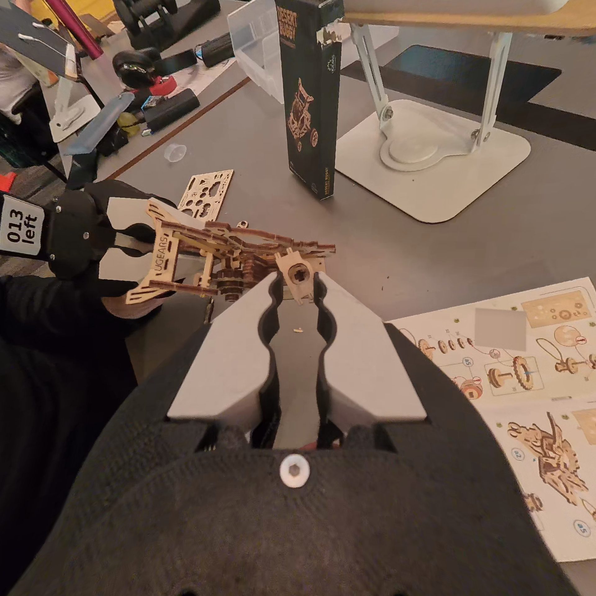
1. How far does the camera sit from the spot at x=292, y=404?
24.9 cm
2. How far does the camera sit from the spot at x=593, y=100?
30.5 cm
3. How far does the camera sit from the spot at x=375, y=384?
7.1 cm
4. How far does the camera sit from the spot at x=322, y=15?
20.3 cm
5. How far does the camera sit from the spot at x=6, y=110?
139.8 cm
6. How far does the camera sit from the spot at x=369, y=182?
34.3 cm
